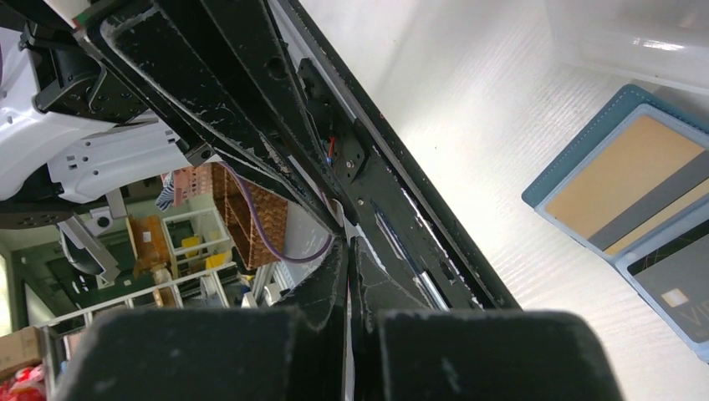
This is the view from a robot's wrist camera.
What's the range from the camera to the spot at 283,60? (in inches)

It's about 5.9 inches away.

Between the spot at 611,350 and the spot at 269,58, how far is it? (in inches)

roughly 12.3 inches

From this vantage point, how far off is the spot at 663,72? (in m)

That's 0.183 meters.

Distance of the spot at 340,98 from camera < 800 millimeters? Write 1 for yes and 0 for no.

1

